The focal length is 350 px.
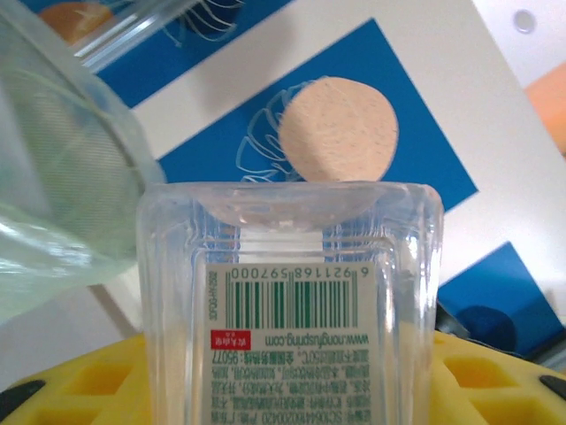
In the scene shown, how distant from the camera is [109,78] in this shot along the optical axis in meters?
0.679

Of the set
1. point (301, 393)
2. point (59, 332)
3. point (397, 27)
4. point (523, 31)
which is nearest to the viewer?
point (301, 393)

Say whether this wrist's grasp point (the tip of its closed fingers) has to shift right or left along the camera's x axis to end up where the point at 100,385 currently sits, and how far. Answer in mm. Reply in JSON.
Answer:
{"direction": "left", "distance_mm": 36}

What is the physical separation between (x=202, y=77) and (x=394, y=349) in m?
0.709

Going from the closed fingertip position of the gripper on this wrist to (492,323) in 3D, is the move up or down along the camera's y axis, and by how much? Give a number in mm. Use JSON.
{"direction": "down", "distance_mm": 201}

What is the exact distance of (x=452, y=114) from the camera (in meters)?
0.700

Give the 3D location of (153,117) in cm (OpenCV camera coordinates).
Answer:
(-25.8, -18.8, 68.7)

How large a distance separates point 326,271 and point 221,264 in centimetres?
1.9

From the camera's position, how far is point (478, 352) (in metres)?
0.070

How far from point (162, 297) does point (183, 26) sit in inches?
29.01

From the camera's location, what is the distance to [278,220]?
0.066 meters

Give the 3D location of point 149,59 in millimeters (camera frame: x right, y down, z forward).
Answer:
(-264, -298, 677)

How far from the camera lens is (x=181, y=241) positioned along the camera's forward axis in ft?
0.213

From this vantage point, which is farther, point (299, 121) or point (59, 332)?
point (299, 121)

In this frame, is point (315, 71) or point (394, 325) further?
point (315, 71)

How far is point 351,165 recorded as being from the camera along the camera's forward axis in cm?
70.4

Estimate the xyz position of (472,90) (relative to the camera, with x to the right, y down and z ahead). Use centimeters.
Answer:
(38.2, -24.5, 69.6)

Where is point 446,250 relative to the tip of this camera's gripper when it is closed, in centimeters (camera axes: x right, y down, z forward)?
(33.6, 4.4, 62.5)

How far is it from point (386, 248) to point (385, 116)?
2.263 feet

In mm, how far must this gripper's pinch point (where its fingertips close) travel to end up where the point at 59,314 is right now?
582

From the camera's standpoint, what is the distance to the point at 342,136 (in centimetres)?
70.0

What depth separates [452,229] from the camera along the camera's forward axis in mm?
716

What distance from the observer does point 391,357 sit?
0.061 metres

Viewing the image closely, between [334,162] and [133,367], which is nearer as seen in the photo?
[133,367]

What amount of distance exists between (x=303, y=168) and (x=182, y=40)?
1.132 ft

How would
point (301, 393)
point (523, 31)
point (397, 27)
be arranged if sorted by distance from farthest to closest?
1. point (523, 31)
2. point (397, 27)
3. point (301, 393)

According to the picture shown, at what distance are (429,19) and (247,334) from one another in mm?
800
